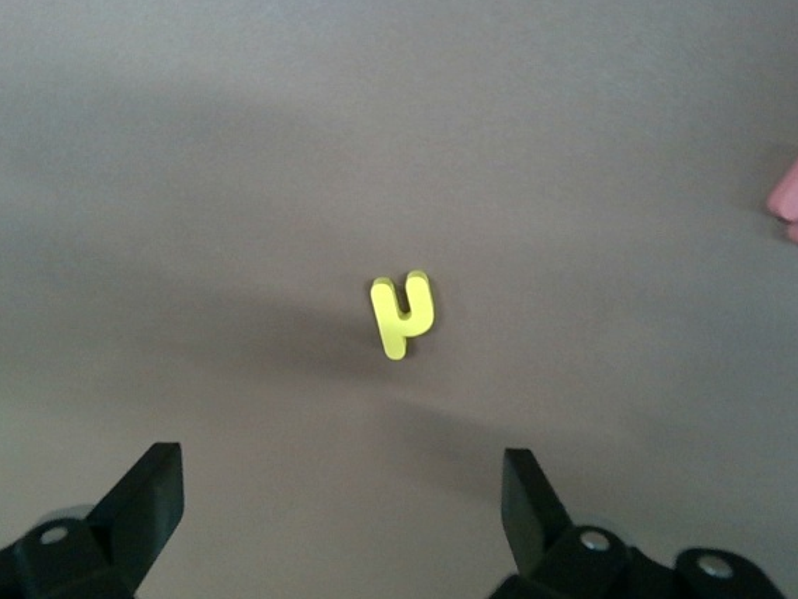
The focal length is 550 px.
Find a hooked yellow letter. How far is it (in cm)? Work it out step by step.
Pixel: (401, 318)
Edge pixels: (377, 321), (433, 309)
Size in the image = √((433 - 377)² + (321 - 309)²) = 57 px
True size ≈ 2.3 cm
Distance = focal length · true size / size in the image = 550 · 2.3 / 57 = 22.2 cm
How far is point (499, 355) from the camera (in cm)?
22.8
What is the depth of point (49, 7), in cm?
20.5
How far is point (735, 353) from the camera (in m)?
0.22
